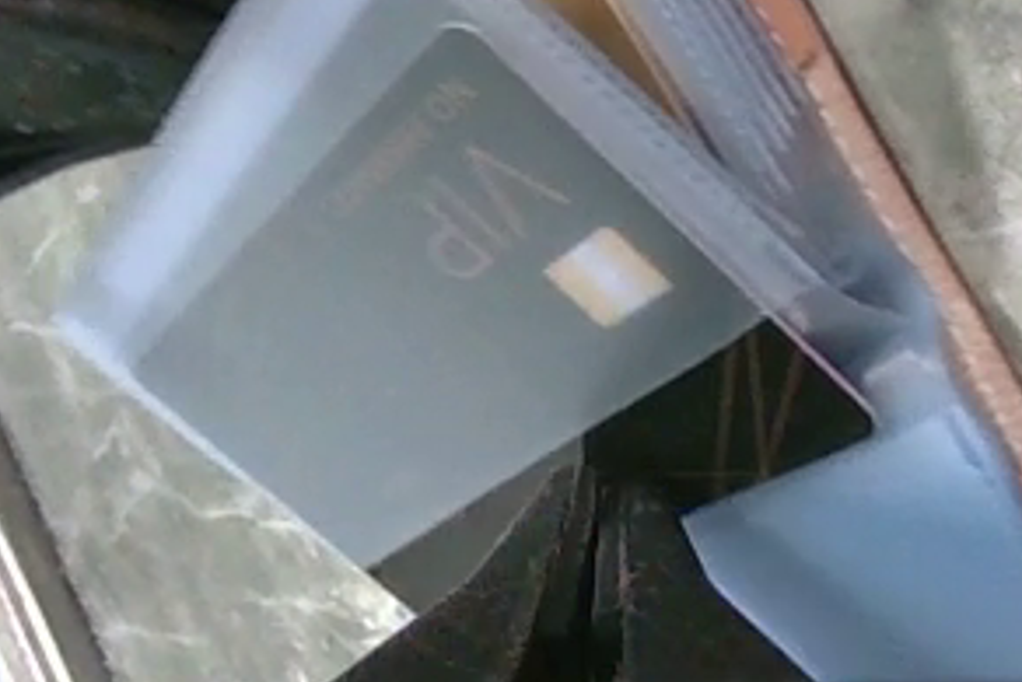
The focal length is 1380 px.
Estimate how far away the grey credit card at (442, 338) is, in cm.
14.5
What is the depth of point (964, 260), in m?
0.13
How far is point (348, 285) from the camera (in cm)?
14.6
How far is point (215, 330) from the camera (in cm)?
15.9
